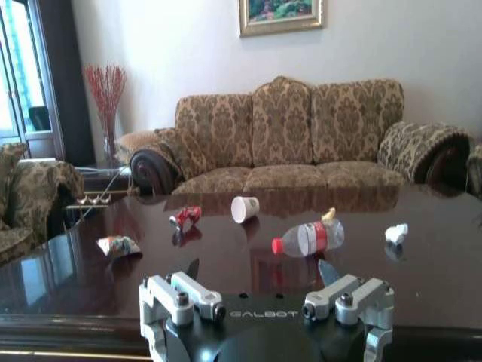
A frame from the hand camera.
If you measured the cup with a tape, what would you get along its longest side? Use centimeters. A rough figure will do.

11

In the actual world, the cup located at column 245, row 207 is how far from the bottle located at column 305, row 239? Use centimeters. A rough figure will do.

29

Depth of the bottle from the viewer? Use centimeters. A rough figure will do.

67

